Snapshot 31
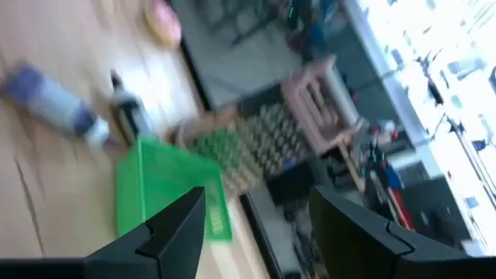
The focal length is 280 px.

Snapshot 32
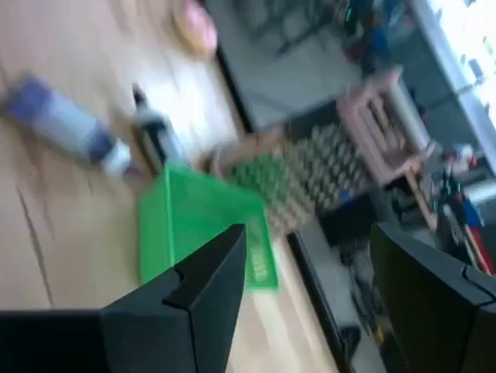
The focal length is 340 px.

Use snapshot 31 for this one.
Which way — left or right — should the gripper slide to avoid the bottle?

right

